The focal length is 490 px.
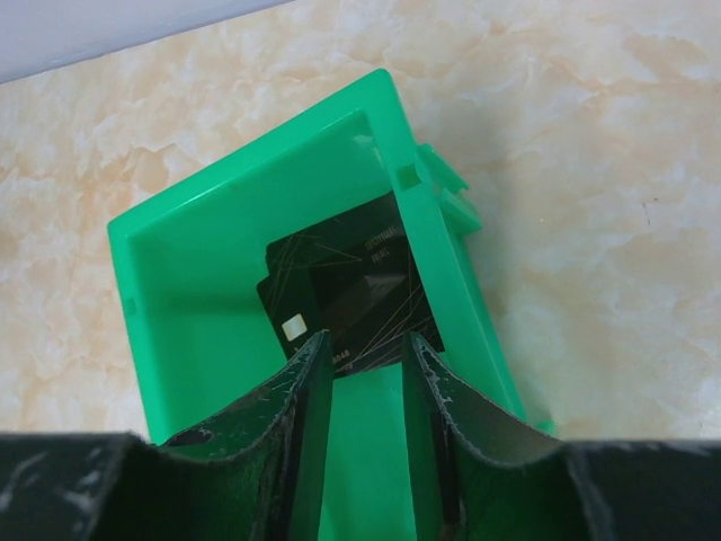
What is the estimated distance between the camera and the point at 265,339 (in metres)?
0.220

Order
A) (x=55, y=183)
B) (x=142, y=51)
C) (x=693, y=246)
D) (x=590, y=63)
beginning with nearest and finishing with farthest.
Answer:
(x=693, y=246), (x=590, y=63), (x=142, y=51), (x=55, y=183)

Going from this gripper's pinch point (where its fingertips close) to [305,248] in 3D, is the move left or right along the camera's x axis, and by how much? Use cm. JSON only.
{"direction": "left", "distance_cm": 2.5}

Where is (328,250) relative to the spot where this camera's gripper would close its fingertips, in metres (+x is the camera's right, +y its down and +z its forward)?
(-0.015, -0.030, 0.054)

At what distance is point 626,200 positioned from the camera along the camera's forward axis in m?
0.181

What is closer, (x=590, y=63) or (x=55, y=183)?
(x=590, y=63)

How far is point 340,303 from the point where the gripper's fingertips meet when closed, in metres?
0.053

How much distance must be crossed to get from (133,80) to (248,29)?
3.40 inches

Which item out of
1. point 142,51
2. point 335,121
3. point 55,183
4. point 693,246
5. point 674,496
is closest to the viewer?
point 674,496

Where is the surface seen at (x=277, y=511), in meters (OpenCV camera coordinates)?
(-0.011, 0.032, 0.064)

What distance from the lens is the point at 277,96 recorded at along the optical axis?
0.255 meters

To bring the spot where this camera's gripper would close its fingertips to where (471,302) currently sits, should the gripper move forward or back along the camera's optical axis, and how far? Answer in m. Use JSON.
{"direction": "back", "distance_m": 0.018}

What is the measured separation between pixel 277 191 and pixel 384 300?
58 mm

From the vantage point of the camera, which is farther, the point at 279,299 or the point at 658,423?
the point at 279,299

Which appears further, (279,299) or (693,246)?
(279,299)

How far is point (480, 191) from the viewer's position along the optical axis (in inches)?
8.09

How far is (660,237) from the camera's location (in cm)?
17.5

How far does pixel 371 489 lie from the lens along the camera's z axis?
0.212 m

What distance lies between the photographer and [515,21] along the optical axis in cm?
20.5

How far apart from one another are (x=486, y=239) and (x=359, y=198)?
5.6 cm

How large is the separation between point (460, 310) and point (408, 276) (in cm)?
5.7

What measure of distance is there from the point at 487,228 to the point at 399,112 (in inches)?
3.16

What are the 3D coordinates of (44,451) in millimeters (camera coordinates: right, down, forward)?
(-21, 12, 33)

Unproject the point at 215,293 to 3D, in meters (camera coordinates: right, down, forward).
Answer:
(-0.061, 0.010, 0.208)

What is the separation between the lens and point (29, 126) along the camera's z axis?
1.119 feet

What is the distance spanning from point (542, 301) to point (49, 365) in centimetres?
29.9

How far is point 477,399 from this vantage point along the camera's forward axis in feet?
0.299
